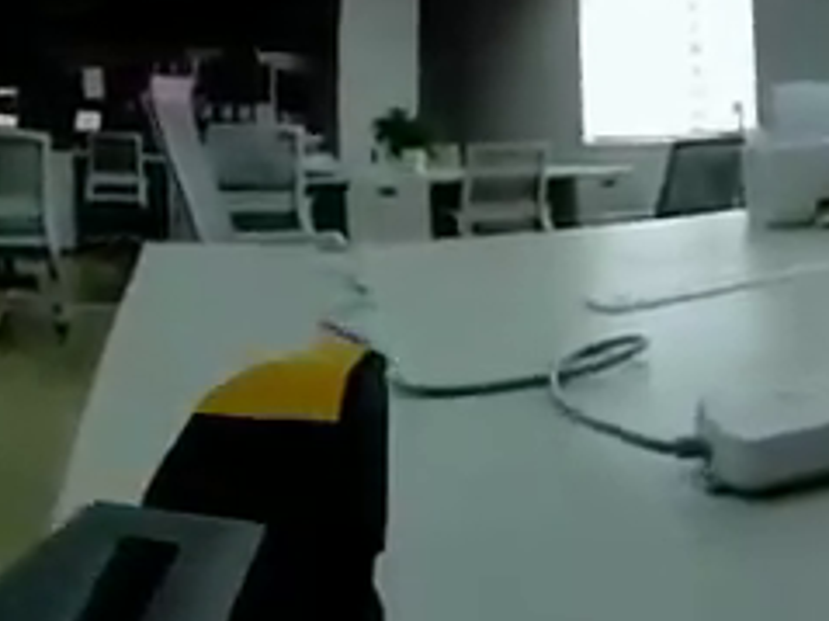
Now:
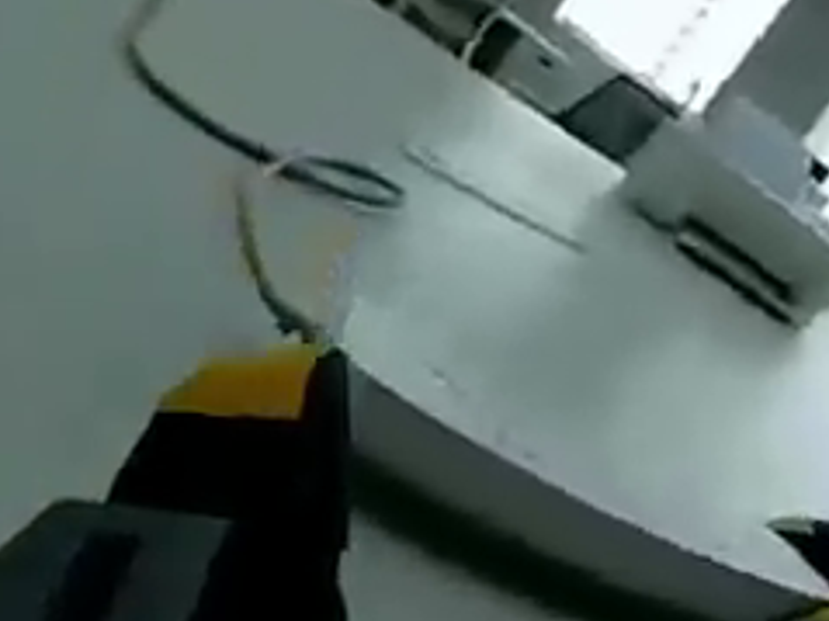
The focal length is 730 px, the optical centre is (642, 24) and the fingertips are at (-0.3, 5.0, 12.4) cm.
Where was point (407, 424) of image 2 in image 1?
[808, 442]
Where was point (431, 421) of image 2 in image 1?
[817, 428]
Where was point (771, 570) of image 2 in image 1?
out of view
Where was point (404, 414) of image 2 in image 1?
[802, 438]
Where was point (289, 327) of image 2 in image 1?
[685, 453]
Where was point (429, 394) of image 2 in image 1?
[799, 413]
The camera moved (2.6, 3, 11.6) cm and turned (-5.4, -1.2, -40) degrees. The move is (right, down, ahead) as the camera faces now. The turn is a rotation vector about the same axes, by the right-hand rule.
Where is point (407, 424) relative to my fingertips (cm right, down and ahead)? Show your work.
In image 1: (808, 442)
Lens distortion: too large to triangulate
Estimated depth ≈ 19.2 cm
Right of the camera ≈ -7.2 cm
Down from the camera ≈ 12.3 cm
Offset = (right, down, depth) - fingertips = (-7.2, 12.3, 19.2) - (-0.3, 5.0, 12.4) = (-6.9, 7.3, 6.8) cm
Is that point where the fingertips would close? no
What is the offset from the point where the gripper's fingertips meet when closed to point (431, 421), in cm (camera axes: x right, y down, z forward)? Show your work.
In image 1: (817, 428)
Lens distortion: too large to triangulate
Estimated depth ≈ 19.4 cm
Right of the camera ≈ -6.5 cm
Down from the camera ≈ 12.2 cm
Offset = (right, down, depth) - fingertips = (-6.5, 12.2, 19.4) - (-0.3, 5.0, 12.4) = (-6.2, 7.2, 7.0) cm
Is that point where the fingertips would close? no
